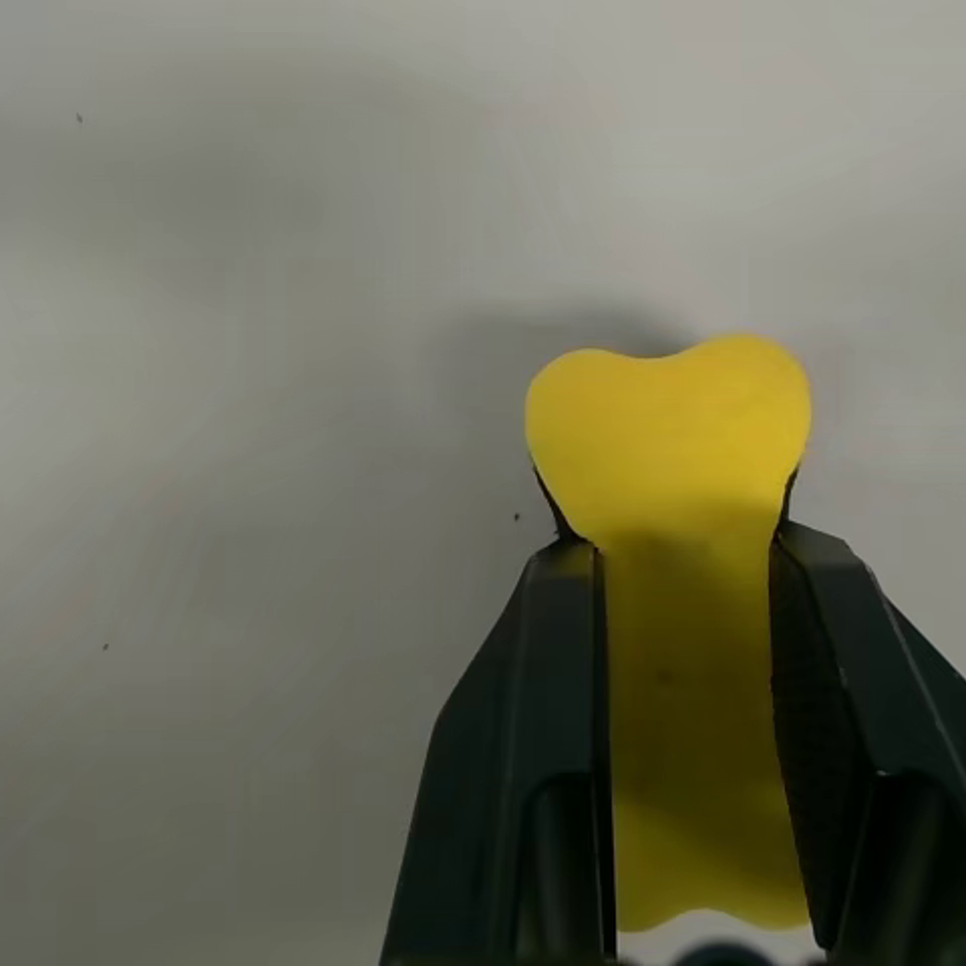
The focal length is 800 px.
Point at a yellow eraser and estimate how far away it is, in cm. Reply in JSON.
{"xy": [669, 421], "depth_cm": 9.4}
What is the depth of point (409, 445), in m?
0.114
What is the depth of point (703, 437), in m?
0.094
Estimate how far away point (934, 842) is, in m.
0.062
